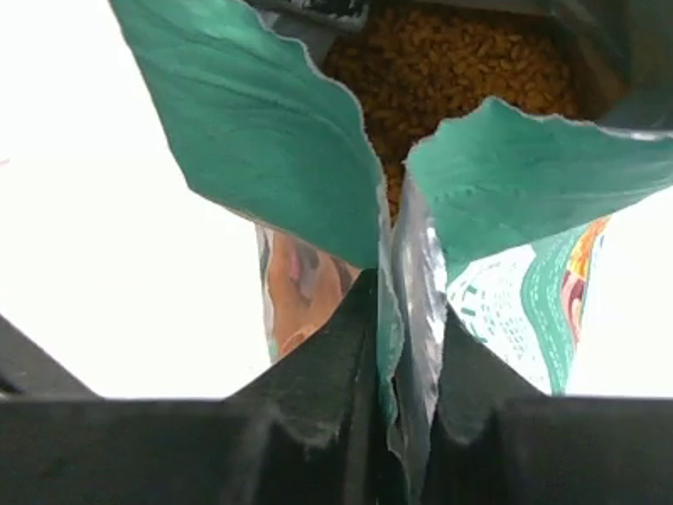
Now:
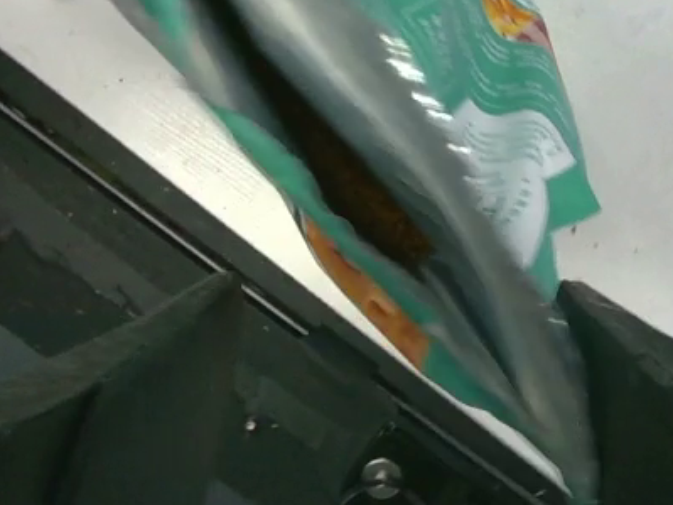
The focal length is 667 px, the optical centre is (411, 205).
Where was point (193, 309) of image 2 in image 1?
on the gripper
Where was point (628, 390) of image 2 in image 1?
on the gripper
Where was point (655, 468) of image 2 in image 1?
on the gripper
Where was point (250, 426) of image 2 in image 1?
out of view
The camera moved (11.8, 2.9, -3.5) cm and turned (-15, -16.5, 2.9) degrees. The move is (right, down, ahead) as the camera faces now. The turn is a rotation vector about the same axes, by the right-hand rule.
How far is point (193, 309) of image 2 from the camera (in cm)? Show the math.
Same point in image 1: it moves with the camera, so can't triangulate
Depth by eye ≈ 11.6 cm
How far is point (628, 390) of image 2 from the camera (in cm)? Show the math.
Same point in image 1: it moves with the camera, so can't triangulate
Depth by eye ≈ 10.0 cm
